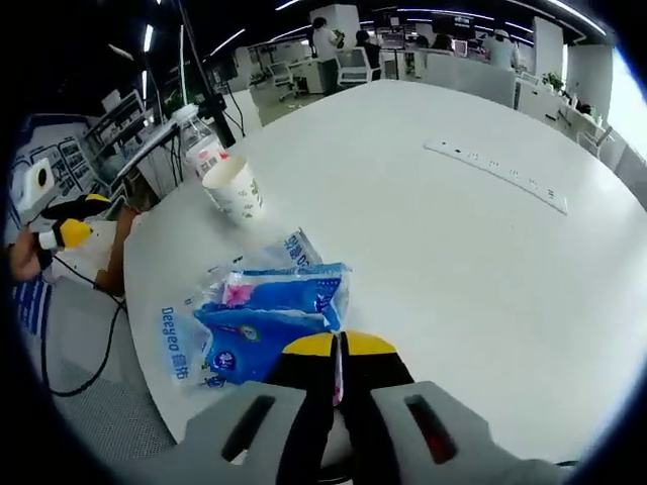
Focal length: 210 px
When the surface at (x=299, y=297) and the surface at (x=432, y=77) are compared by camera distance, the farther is the surface at (x=432, y=77).
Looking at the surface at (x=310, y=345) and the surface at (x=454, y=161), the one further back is the surface at (x=454, y=161).
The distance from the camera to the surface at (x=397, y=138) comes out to fourteen inches.
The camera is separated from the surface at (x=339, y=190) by eleven inches.
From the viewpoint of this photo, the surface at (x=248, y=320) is five inches away.
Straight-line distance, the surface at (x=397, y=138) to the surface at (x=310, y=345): fifteen inches.
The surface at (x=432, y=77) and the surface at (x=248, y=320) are forty-four inches apart.
